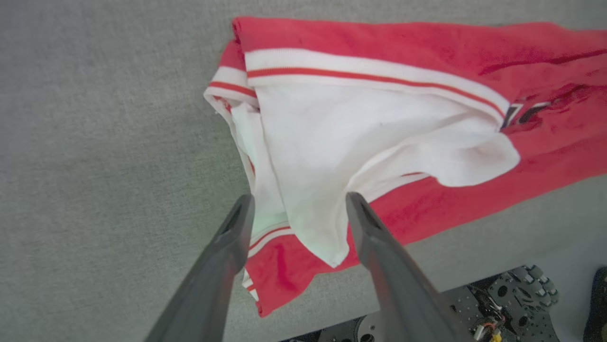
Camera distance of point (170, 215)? 6.2 inches
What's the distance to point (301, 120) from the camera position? 5.6 inches
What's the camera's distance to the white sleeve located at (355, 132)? 5.8 inches
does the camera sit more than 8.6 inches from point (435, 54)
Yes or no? no
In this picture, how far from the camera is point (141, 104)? 5.8 inches
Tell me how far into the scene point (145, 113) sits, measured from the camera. 5.8 inches
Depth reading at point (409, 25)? 6.0 inches
